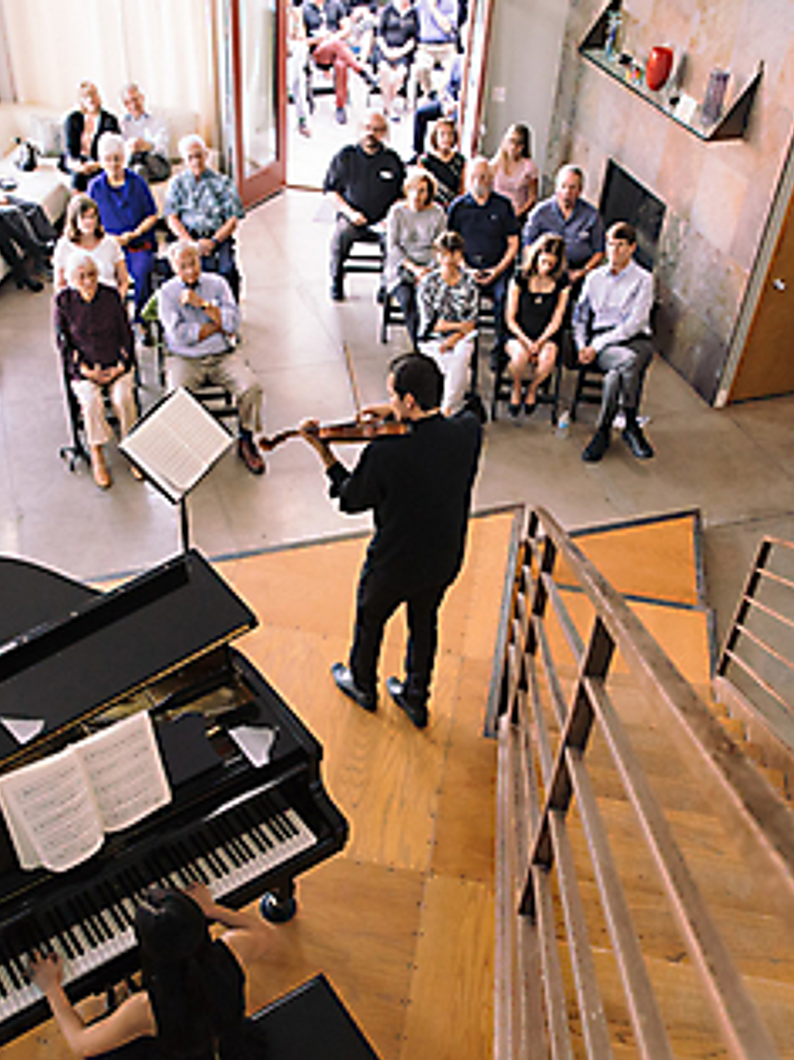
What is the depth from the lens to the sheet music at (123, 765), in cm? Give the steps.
Edge pixels: (109, 726), (140, 821)
True size parallel to the image plane ≈ 26.0 cm
Size in the image = √((140 - 109)² + (821 - 726)²) = 100 px
Focal length ≈ 1020 px
Distance = focal length × true size / size in the image = 1020 × 26.0 / 100 = 265.2 cm
